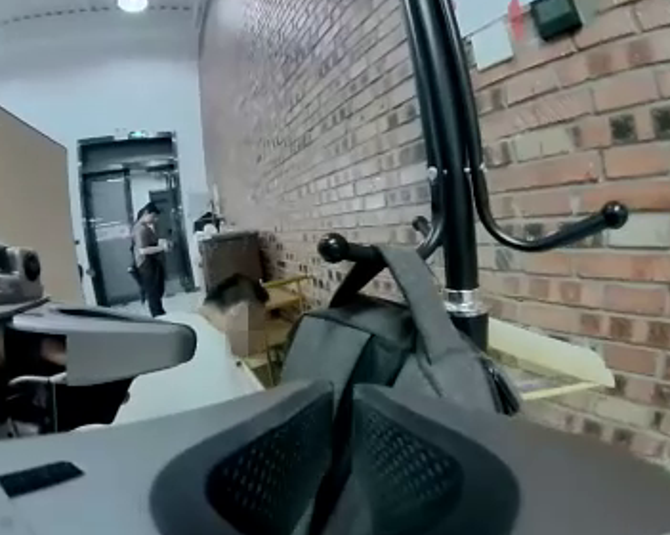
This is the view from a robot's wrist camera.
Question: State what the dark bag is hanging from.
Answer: The dark bag is hanging from a hook on the black coat rack.

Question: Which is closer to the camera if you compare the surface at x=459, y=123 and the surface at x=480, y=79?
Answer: The surface at x=459, y=123.

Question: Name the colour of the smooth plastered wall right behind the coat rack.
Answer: The wall behind the coat rack is not smooth plaster; it is made of reddish and tan bricks.

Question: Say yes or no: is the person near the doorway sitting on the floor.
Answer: No, they are standing.

